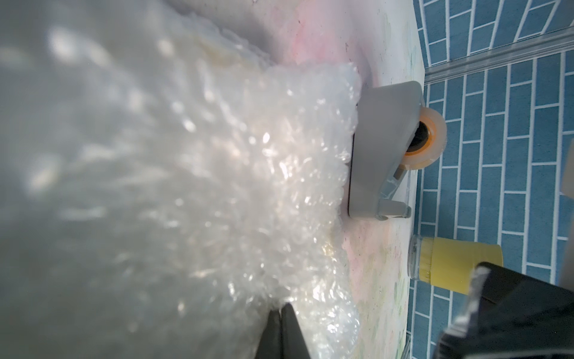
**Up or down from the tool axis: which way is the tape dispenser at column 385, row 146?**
up

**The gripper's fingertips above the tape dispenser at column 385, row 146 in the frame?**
no

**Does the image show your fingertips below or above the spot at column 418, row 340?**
above

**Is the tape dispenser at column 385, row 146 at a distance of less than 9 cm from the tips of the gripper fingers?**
no

